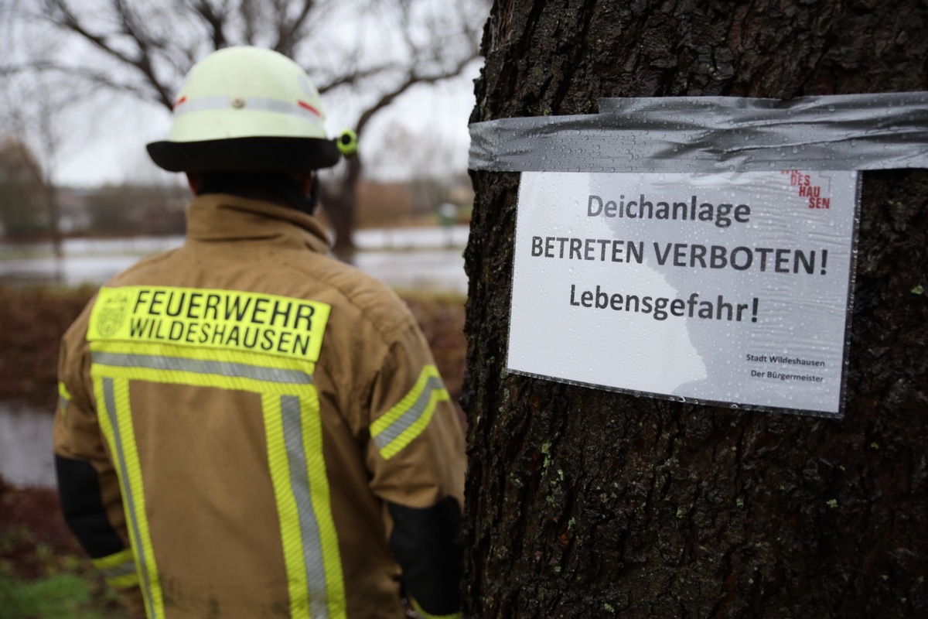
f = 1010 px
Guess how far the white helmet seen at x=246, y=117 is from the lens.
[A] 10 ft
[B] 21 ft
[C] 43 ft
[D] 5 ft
D
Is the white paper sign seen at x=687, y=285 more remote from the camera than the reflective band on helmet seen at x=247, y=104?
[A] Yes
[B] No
B
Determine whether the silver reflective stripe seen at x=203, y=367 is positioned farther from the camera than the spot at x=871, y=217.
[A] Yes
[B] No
A
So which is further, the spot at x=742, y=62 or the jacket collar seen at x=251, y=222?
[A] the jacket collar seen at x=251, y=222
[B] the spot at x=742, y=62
A
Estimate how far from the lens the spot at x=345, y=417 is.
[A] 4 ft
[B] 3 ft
A
